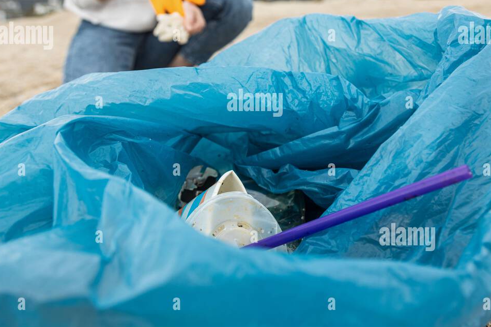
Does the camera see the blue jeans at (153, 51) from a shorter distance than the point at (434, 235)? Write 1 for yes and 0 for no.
0
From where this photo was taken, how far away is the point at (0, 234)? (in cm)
~98.1 cm
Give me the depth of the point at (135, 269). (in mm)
~834 mm
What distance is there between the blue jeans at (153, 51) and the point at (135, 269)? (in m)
~1.149 m
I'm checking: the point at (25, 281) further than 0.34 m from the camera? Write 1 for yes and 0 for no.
1
